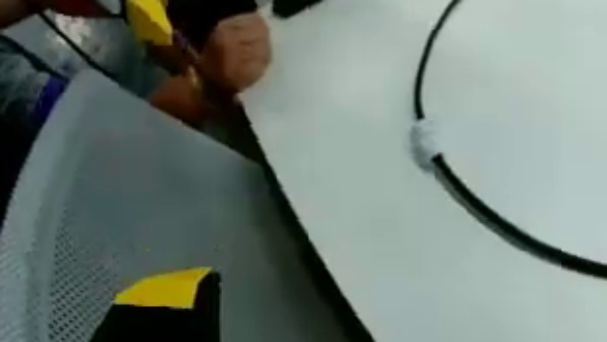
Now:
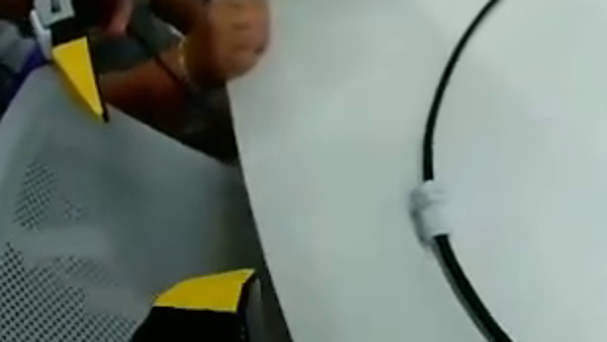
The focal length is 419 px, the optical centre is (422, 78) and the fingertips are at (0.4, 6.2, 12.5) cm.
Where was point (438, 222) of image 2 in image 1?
[433, 147]
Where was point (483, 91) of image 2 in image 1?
[461, 66]
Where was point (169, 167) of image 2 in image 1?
[203, 159]
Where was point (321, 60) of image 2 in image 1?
[319, 60]
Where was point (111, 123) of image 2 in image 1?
[151, 119]
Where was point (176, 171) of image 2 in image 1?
[210, 162]
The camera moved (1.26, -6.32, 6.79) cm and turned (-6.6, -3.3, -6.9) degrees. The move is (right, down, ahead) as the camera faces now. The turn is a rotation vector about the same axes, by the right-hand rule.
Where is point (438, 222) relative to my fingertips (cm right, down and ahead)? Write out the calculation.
Match in image 1: (433, 147)
Lens distortion: small
Corrected for the turn = (433, 147) rotated by (6.6, 3.3, 6.9) degrees = (451, 101)
Disparity in y = 101 - 222 = -121 px
Pixels from centre = 101 - 78 = 23 px
Depth = (focal length × move down - pixels from centre × move ahead) / disparity = (419 × (-6.32) - 23 × 6.79) / (-121) = (-2648.08 - 156.17) / (-121) = -2804.25 / (-121) = 23.2 cm
Right of the camera ≈ 0.9 cm
Down from the camera ≈ 8.3 cm
From the fingertips = (right, down, depth) - fingertips = (0.9, 8.3, 23.2) - (0.4, 6.2, 12.5) = (0.5, 2.1, 10.7) cm
Between the fingers? no
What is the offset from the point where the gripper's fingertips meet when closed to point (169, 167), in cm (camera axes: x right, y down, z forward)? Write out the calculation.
Match in image 1: (203, 159)
Lens distortion: too large to triangulate
Estimated depth ≈ 26.4 cm
Right of the camera ≈ -18.7 cm
Down from the camera ≈ 6.6 cm
From the fingertips = (right, down, depth) - fingertips = (-18.7, 6.6, 26.4) - (0.4, 6.2, 12.5) = (-19.1, 0.4, 13.9) cm
Between the fingers? no
